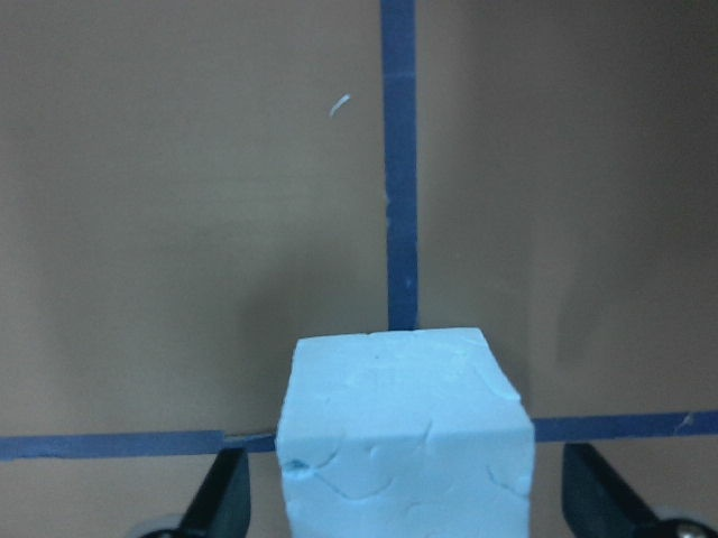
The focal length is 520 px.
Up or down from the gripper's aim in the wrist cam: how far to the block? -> Up: 0.024 metres.
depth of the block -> 0.118 metres.
